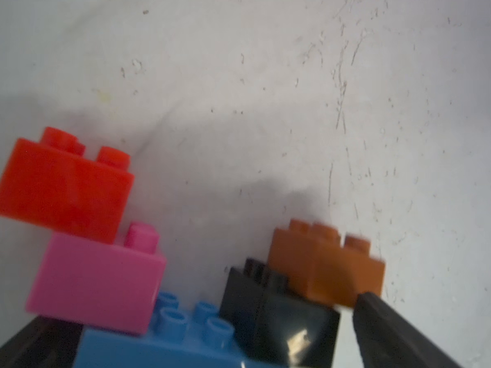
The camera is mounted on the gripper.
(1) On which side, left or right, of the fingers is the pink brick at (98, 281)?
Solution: Left
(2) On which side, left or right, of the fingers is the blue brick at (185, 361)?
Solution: Left
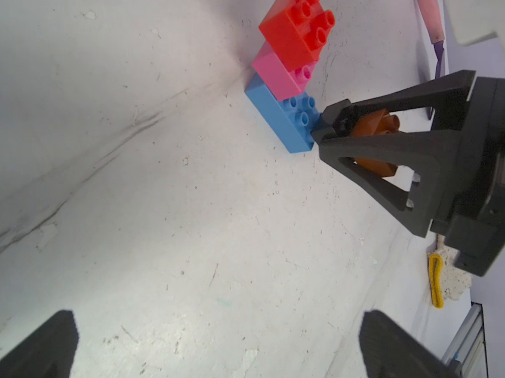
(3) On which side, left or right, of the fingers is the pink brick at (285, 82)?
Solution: Right
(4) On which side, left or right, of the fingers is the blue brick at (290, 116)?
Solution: Right
